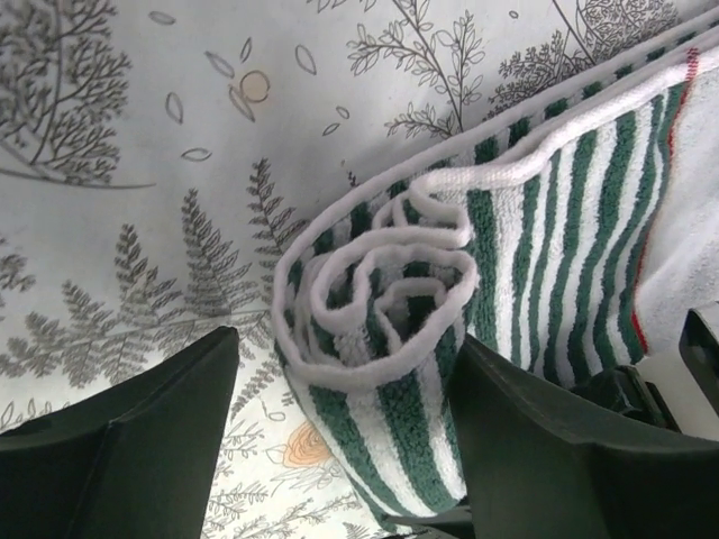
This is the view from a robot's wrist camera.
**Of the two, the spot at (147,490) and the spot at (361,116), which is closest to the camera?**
spot at (147,490)

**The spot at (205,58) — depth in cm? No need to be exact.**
11

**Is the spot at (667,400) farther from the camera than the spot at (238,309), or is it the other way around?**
spot at (667,400)

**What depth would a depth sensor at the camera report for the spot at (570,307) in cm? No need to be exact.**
22

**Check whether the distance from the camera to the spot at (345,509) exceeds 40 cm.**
No.

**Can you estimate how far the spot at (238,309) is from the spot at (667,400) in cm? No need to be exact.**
20

